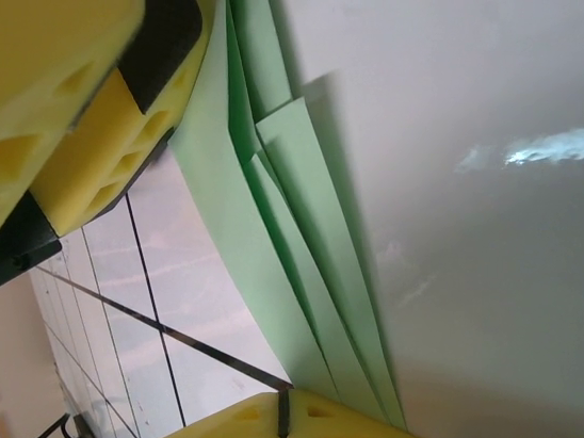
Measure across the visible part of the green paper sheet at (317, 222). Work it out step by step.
Real size ≈ 5.5 cm
Edge pixels: (278, 110), (381, 402)
Size in pixels = √((381 - 278)² + (402 - 110)²) = 310 px
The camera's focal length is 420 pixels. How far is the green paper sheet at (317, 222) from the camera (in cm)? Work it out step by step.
Depth = focal length × real size / size in pixels = 420 × 5.5 / 310 = 7.5 cm
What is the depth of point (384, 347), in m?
0.071
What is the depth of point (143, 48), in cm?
7.9
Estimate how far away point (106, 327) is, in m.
0.265
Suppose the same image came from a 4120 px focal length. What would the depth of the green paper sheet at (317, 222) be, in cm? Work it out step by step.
Depth = focal length × real size / size in pixels = 4120 × 5.5 / 310 = 73.1 cm
